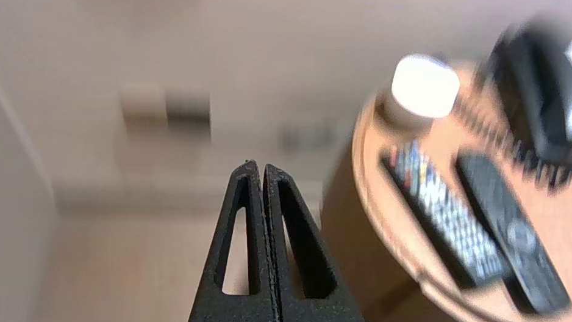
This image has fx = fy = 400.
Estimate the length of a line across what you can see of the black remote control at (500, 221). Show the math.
True span ≈ 19.4 cm
Opposite edges: (464, 152), (549, 313)
Span in pixels = sqrt((549 - 464)^2 + (313 - 152)^2) = 182 px
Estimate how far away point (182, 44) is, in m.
0.711
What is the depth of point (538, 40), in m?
0.538
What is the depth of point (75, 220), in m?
1.113
